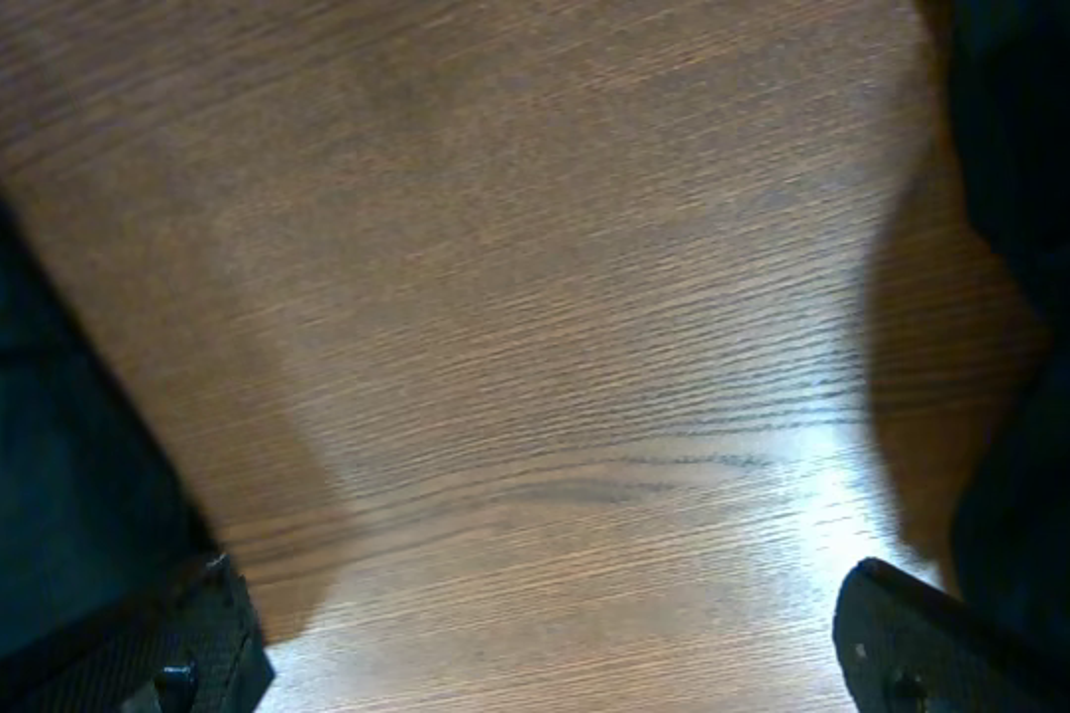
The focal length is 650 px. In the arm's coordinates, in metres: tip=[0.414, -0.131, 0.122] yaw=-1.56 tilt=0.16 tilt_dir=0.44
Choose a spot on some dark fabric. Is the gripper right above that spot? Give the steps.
Dark fabric: at (1065, 62)
Spot straight below the gripper: (569, 349)
Gap right in the picture ≈ 0.126 m
Gap up in the picture ≈ 0.086 m
Picture right, in the arm's axes = (cos(yaw), sin(yaw)) = (cos(-1.56), sin(-1.56)) = (0.011, -1.000)
Picture up, in the arm's axes = (-sin(yaw), cos(yaw)) = (1.000, 0.011)
Move = gap right · picture right + gap up · picture up = 0.126 · (0.011, -1.000) + 0.086 · (1.000, 0.011) = (0.087, -0.125) m
Target = tip + move = (0.414, -0.131) + (0.087, -0.125) = (0.501, -0.256) m
Distance to move = √(0.087² + (-0.125)²) = 0.152 m
Lined up (within 0.02 m)? 0.152 ≥ 0.02, so no
